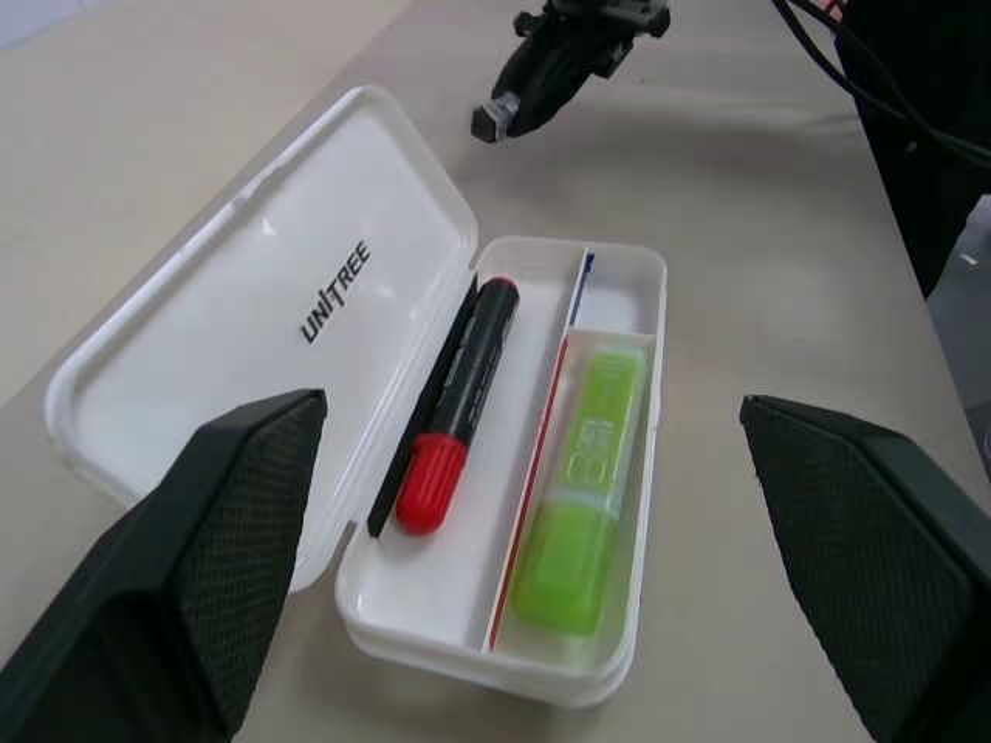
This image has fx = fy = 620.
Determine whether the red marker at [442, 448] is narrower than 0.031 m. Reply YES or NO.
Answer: YES
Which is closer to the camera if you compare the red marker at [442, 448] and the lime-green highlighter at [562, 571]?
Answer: the lime-green highlighter
